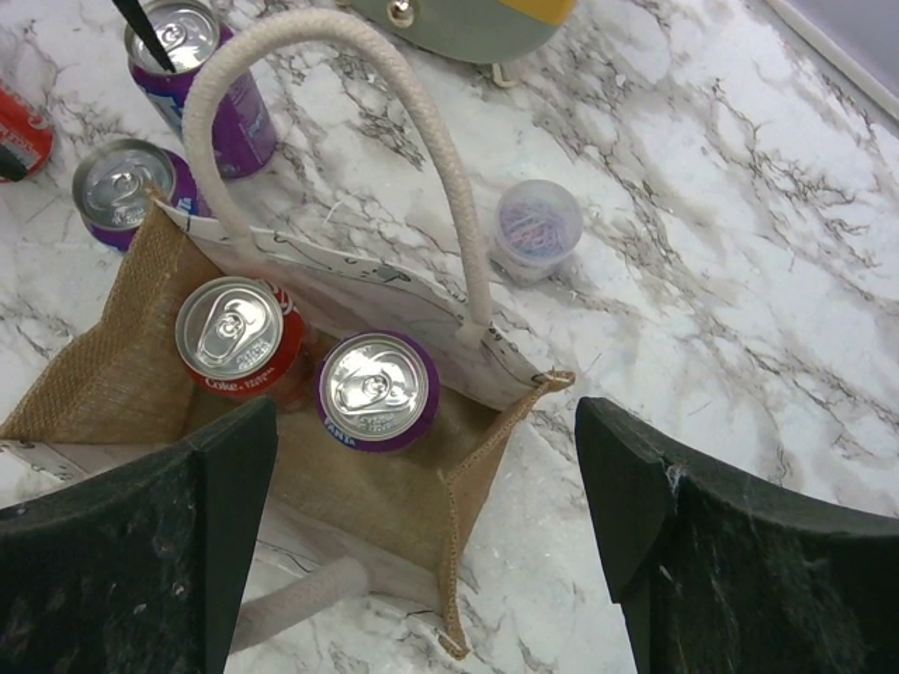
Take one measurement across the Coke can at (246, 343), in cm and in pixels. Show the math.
Real size ≈ 6.2 cm
Edge pixels: (233, 397), (262, 280)
Size in pixels = sqrt((262 - 233)^2 + (397 - 280)^2) = 121 px
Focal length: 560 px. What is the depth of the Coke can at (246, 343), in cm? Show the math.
Depth = focal length * real size / size in pixels = 560 * 6.2 / 121 = 28.7 cm
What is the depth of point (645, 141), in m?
0.444
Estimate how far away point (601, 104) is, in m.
0.450
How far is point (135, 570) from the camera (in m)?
0.080
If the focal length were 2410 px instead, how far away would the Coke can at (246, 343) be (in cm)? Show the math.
Depth = focal length * real size / size in pixels = 2410 * 6.2 / 121 = 123.5 cm
